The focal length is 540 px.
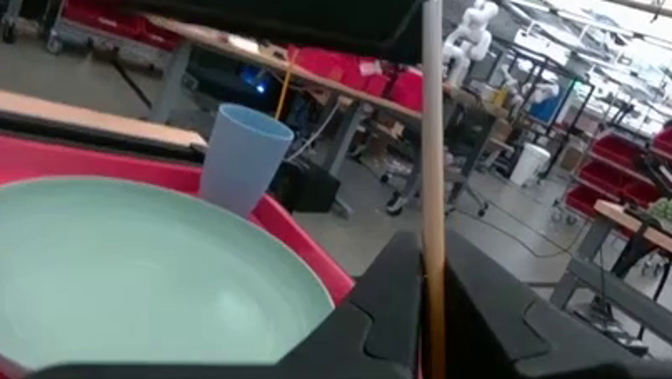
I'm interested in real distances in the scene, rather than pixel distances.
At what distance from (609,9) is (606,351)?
18.834ft

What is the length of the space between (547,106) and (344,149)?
2712 millimetres

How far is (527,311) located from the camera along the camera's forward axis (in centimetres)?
6.9

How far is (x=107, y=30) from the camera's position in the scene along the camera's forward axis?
373.9 centimetres

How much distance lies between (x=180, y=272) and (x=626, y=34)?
5.523m

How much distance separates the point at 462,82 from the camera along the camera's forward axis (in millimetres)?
3535

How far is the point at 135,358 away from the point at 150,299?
6.2cm

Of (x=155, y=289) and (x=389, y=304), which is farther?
(x=155, y=289)

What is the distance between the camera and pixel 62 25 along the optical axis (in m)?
3.758

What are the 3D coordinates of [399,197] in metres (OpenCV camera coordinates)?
(0.444, 0.054, 3.745)

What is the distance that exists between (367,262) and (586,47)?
3.650m

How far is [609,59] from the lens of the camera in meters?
4.973

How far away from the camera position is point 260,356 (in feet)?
1.187

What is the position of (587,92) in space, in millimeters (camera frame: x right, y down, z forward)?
(2442, -937, 5051)

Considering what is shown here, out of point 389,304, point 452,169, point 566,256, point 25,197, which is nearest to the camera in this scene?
point 389,304

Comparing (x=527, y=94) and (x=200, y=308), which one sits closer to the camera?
(x=200, y=308)

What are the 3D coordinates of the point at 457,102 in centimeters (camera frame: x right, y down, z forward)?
(79.2, -56.4, 344.1)

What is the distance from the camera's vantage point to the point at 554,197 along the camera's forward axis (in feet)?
17.373

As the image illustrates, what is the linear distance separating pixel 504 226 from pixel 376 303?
4.602m

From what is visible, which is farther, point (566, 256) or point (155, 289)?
point (566, 256)

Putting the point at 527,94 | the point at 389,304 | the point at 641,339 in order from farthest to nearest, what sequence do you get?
the point at 527,94
the point at 641,339
the point at 389,304

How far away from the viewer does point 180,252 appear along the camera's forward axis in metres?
0.430

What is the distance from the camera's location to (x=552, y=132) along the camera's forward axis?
5153 millimetres
